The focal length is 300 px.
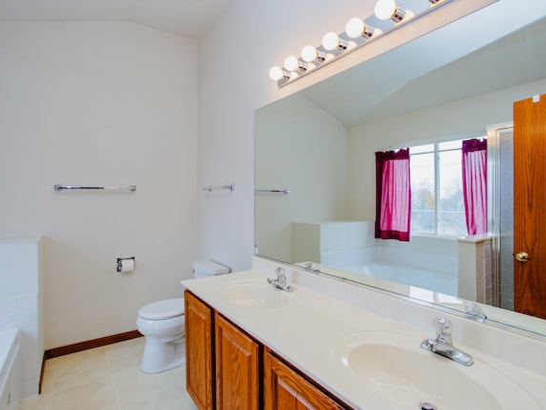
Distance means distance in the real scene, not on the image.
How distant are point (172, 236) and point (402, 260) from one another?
2292 mm

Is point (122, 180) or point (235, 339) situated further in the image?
point (122, 180)

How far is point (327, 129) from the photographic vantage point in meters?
1.64

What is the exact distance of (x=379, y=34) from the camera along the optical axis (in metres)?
1.28

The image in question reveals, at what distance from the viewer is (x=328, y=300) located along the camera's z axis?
57.0 inches

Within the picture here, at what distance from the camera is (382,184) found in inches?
53.6

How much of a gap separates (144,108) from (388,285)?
2586 millimetres

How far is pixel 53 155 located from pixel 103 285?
1.18 metres

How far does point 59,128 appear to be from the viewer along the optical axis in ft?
7.98

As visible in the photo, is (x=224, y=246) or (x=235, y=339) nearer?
(x=235, y=339)

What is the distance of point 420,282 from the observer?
116 centimetres

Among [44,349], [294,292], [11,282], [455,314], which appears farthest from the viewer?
[44,349]

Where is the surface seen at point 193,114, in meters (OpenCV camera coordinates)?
(-0.81, -0.91, 3.04)

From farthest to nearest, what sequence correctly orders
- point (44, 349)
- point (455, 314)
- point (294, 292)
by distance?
point (44, 349), point (294, 292), point (455, 314)

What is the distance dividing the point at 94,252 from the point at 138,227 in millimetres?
412

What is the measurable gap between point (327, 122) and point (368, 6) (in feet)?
1.76

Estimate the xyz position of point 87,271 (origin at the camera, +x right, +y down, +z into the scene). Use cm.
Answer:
(-160, 57, 257)

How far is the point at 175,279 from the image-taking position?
298 cm

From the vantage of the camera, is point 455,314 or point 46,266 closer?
point 455,314

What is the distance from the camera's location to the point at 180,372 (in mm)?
2253

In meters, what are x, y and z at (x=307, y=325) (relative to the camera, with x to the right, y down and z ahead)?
(0.13, 0.47, 1.18)

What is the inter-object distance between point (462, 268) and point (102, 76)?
9.68ft

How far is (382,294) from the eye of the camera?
4.06 feet
